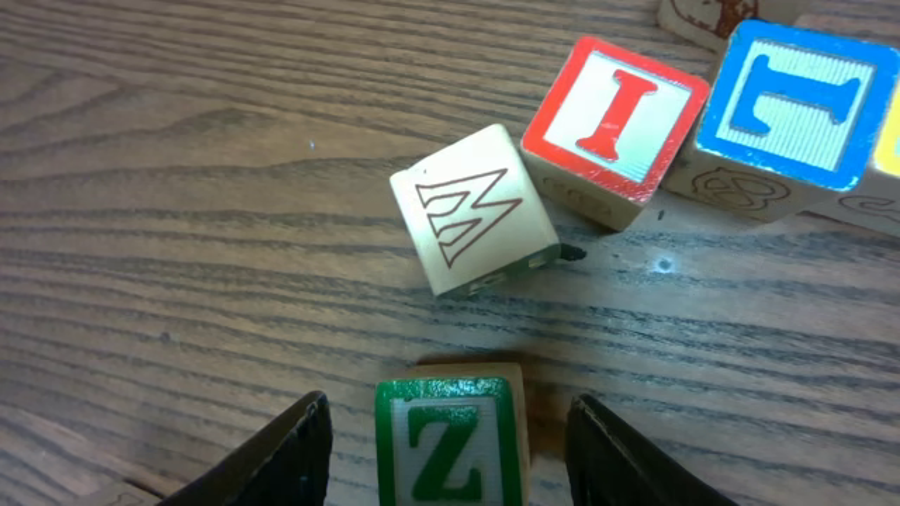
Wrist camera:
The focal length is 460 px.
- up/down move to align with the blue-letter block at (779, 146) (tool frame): up: 5.3 centimeters
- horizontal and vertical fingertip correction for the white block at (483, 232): right: 0.8 centimeters, up: 3.4 centimeters
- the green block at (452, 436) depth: 9.3 centimeters
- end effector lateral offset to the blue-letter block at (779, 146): right: 6.6 centimeters
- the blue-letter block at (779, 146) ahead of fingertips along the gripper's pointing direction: 1.8 centimeters
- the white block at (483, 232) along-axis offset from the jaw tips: 1.9 centimeters
